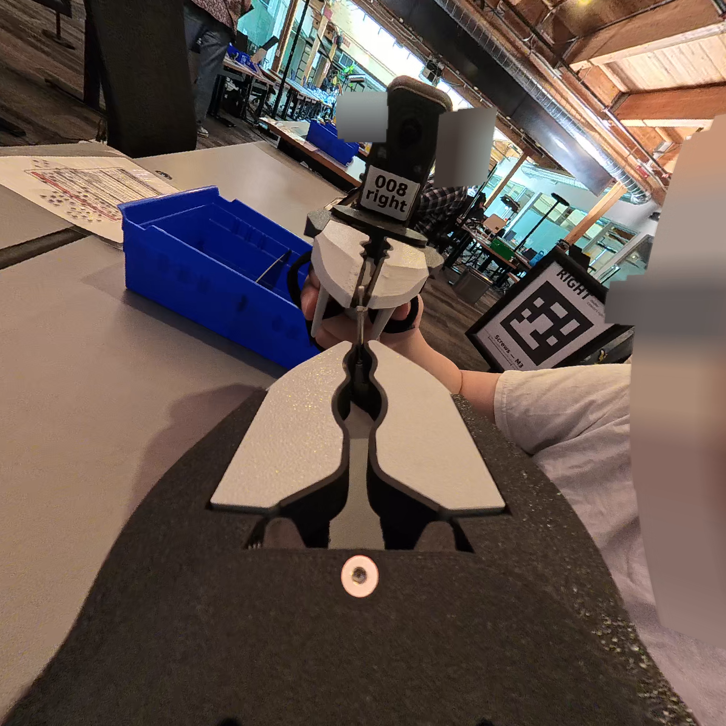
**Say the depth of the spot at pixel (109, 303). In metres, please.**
0.346 m from the camera.

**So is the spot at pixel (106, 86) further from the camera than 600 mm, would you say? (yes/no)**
yes

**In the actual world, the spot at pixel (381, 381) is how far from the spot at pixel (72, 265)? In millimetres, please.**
They're about 447 mm apart.

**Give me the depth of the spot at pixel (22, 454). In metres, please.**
The spot at pixel (22, 454) sits about 0.218 m away.

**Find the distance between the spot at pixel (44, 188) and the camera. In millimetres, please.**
Roughly 421 mm from the viewpoint.

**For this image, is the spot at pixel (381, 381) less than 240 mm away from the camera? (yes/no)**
yes

